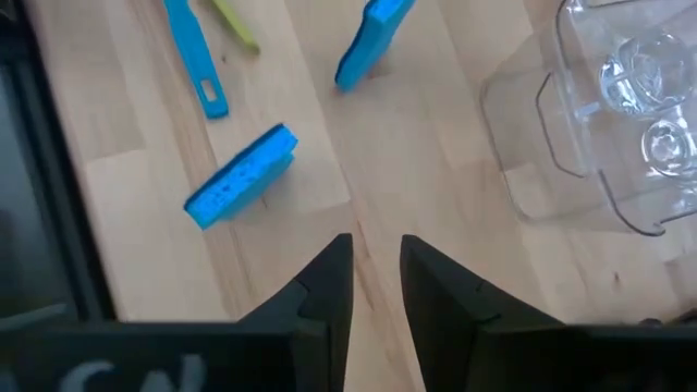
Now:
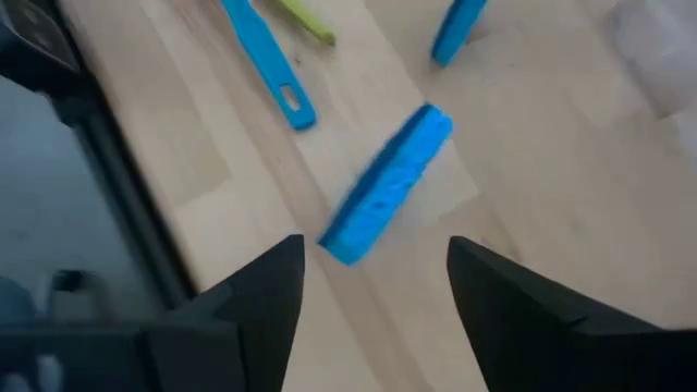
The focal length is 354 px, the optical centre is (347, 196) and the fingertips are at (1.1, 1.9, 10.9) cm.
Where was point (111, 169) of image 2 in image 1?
[30, 114]
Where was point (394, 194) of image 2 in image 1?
[240, 183]
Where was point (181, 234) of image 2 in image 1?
[87, 185]
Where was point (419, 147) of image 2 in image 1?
[267, 154]
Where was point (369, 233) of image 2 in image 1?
[215, 207]
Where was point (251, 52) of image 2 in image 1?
[179, 45]
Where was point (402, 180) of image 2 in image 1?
[248, 174]
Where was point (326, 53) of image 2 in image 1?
[250, 58]
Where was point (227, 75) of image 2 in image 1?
[158, 57]
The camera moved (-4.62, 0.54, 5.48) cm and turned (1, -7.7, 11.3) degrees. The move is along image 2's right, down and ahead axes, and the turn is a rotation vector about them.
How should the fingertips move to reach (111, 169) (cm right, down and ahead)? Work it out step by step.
In image 1: (30, 114)
Lens distortion: small
Without the rotation = (30, 114) rotated by (-1, 7.7, -11.3) degrees = (99, 181)
Shift in x = 99 - 111 = -12 px
Pixels from centre = 99 - 347 = -248 px
Depth = (focal length × move right - pixels from centre × move ahead) / shift = (354 × (-4.62) - (-248) × 5.48) / (-12) = (-1635.48 - (-1359.04)) / (-12) = -276.44 / (-12) = 23.0 cm
Right of the camera ≈ -15.5 cm
Down from the camera ≈ -1.8 cm
Offset = (right, down, depth) - fingertips = (-15.5, -1.8, 23.0) - (1.1, 1.9, 10.9) = (-16.6, -3.7, 12.1) cm
Between the fingers? no
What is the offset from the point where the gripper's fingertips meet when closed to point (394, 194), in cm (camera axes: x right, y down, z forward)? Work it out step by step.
In image 1: (240, 183)
Lens distortion: small
Without the rotation = (240, 183) rotated by (-1, 7.7, -11.3) degrees = (290, 205)
Shift in x = 290 - 394 = -104 px
Pixels from centre = 290 - 347 = -57 px
Depth = (focal length × move right - pixels from centre × move ahead) / shift = (354 × (-4.62) - (-57) × 5.48) / (-104) = (-1635.48 - (-312.36)) / (-104) = -1323.12 / (-104) = 12.7 cm
Right of the camera = (x - centre x) × depth / focal length = (394 - 347) × 12.7 / 354 = 1.7 cm
Down from the camera = (y - centre y) × depth / focal length = (194 - 196) × 12.7 / 354 = -0.1 cm
Offset = (right, down, depth) - fingertips = (1.7, -0.1, 12.7) - (1.1, 1.9, 10.9) = (0.6, -2.0, 1.8) cm
Between the fingers? no
